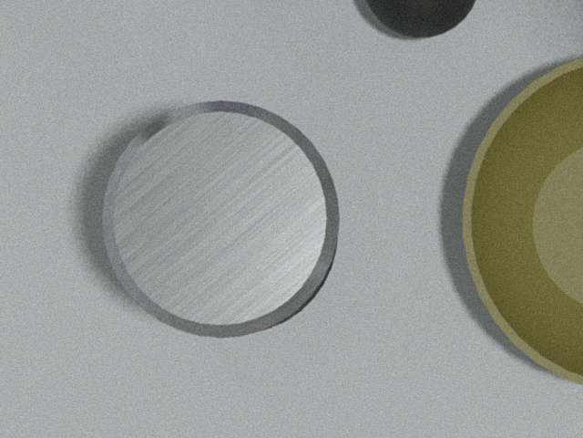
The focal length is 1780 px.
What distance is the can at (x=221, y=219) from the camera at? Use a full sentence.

The can at (x=221, y=219) has a depth from the camera of 55.1 centimeters.

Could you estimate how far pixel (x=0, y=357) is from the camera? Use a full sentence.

Pixel (x=0, y=357) sits 66.0 centimeters from the camera.

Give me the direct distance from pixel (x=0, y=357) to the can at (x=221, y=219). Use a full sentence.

In the real scene, pixel (x=0, y=357) and the can at (x=221, y=219) are separated by 14.8 centimeters, point to point.

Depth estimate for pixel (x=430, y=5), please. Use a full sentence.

Pixel (x=430, y=5) sits 62.5 centimeters from the camera.

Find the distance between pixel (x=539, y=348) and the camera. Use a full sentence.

The range from the camera to pixel (x=539, y=348) is 62.5 centimeters.

